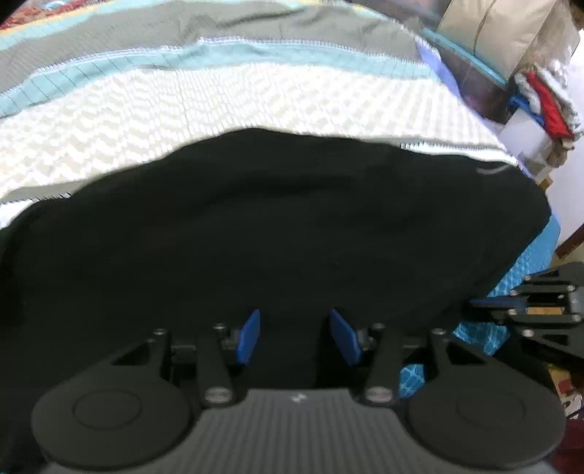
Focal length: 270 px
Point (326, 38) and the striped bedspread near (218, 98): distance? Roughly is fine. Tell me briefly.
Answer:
Best guess: 371 millimeters.
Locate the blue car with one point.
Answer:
I can't answer that: there isn't a blue car in the photo.
